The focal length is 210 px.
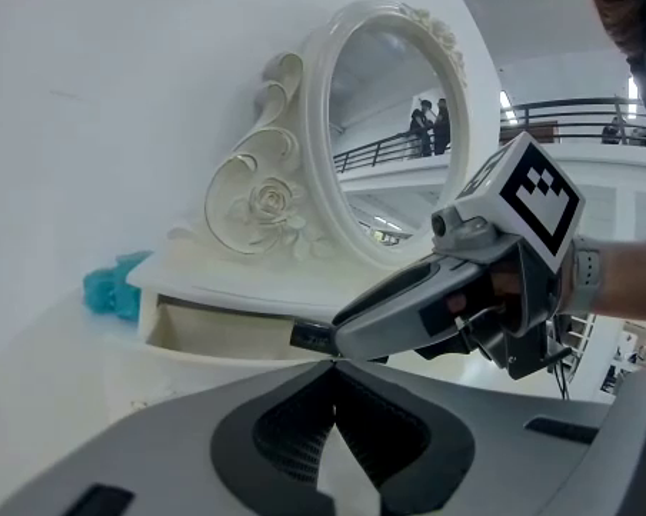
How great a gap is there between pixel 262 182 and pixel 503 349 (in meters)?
0.314

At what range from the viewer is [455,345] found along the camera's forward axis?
154 millimetres

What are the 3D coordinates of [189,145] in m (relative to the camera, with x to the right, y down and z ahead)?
(-0.189, -0.159, 0.258)

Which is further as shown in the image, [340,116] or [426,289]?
[340,116]

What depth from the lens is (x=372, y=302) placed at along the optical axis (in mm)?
160

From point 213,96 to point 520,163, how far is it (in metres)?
0.370

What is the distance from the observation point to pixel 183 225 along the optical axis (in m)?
0.247

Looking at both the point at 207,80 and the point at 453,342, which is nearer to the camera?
the point at 453,342

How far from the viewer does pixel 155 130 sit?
0.230m

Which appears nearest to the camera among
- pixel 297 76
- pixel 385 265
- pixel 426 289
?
pixel 426 289

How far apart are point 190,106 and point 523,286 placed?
410mm

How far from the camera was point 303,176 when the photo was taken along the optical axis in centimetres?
31.1

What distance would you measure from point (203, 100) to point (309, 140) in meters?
0.170

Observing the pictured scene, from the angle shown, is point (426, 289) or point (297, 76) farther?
point (297, 76)

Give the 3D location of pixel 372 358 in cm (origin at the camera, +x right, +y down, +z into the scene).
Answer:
(3.4, 7.0, 14.0)

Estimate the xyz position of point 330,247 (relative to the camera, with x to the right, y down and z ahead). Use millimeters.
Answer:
(13, -17, 363)

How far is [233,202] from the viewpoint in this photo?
0.269 m

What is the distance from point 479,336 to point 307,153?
30.1 centimetres

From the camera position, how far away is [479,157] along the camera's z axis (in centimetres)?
57.4

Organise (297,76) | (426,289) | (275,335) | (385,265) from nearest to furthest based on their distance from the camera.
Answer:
(426,289) → (275,335) → (297,76) → (385,265)

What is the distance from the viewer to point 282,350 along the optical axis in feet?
0.761

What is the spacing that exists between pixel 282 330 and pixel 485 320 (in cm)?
19.4

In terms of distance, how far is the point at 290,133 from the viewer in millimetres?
283
